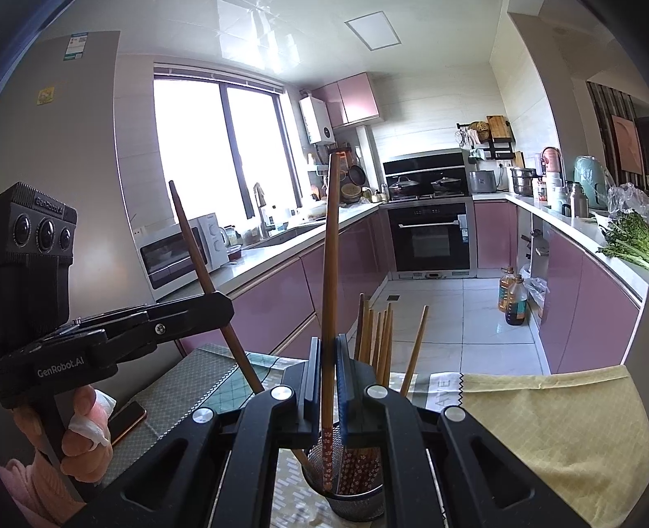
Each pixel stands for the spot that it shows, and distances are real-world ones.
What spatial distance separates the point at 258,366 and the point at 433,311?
1693 millimetres

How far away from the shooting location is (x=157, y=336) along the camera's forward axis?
88 millimetres

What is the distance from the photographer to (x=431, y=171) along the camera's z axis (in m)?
2.285

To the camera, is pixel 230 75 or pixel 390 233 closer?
pixel 230 75

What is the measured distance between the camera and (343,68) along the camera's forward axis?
2016 millimetres

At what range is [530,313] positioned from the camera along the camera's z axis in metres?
1.267

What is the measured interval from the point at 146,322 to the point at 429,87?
3109mm

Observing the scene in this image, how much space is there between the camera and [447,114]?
216.0cm

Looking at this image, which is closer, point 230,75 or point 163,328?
point 163,328

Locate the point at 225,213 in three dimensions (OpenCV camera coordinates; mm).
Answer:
(-711, -373, 1697)

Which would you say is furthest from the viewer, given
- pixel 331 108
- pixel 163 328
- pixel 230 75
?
pixel 331 108

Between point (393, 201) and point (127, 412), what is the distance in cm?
248.6

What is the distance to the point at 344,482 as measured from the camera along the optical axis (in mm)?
172

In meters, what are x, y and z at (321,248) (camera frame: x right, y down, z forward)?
(-0.015, -0.091, 1.461)

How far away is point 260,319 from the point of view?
0.988 meters

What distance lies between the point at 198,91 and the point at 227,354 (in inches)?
74.86

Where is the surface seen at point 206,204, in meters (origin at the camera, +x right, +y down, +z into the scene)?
(-0.795, -0.411, 1.551)

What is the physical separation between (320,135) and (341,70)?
2.623 ft

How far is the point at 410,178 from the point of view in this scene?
239.6 centimetres

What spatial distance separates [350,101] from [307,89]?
529 millimetres

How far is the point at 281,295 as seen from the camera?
1.118m

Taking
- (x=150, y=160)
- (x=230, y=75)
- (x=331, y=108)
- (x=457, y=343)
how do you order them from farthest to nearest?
1. (x=331, y=108)
2. (x=230, y=75)
3. (x=457, y=343)
4. (x=150, y=160)

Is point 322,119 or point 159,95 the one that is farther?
point 322,119
